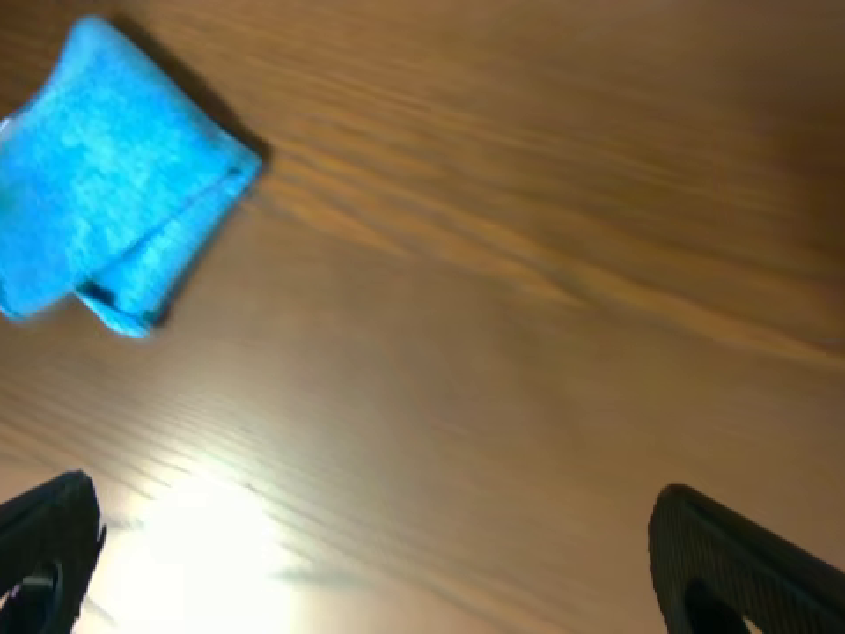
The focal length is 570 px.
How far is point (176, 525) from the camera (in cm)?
32.4
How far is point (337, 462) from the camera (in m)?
0.318
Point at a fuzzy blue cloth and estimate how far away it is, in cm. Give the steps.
Location: (106, 176)
Edge pixels: (6, 314), (166, 78)
Apparent size = sqrt((166 - 6)**2 + (314 - 78)**2) = 285 px
Real size ~ 15.5 cm
Distance = focal length * real size / apparent size = 570 * 15.5 / 285 = 31.0 cm
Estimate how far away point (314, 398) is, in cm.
32.3
